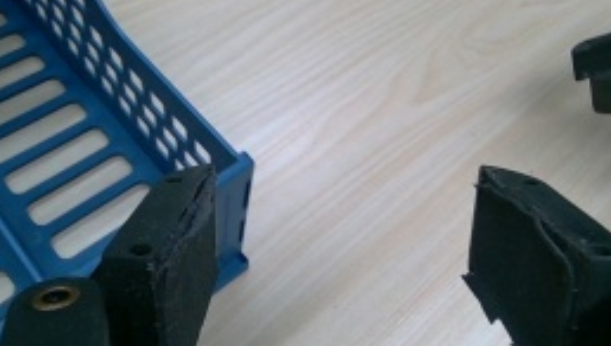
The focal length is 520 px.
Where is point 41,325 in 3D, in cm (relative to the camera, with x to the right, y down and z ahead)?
(-3.3, 1.9, 6.3)

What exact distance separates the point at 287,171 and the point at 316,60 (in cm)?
9.6

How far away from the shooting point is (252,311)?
260 mm

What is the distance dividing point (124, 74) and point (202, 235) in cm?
19.0

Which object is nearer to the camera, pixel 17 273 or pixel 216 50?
pixel 17 273

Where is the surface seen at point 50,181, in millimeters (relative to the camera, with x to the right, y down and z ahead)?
(-140, 5, 281)

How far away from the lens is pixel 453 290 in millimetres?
283

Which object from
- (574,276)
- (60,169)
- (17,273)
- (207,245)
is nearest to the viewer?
(574,276)

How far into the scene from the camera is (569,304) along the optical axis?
0.073m

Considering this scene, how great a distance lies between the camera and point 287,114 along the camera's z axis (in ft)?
1.090

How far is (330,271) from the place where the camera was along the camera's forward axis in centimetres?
27.8

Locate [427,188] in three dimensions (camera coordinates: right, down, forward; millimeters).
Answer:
(75, 10, 317)

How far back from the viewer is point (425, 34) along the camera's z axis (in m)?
0.394

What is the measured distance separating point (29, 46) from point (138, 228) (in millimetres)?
302

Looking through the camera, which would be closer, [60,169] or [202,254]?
[202,254]

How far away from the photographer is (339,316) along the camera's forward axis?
26.6cm

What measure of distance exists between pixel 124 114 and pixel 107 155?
25 millimetres

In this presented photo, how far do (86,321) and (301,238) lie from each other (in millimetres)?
225

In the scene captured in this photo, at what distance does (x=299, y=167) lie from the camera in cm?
31.2

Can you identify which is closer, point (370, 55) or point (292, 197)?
point (292, 197)

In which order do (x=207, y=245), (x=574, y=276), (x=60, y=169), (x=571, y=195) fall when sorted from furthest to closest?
(x=571, y=195) → (x=60, y=169) → (x=207, y=245) → (x=574, y=276)

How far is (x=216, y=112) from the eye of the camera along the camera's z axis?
1.066ft
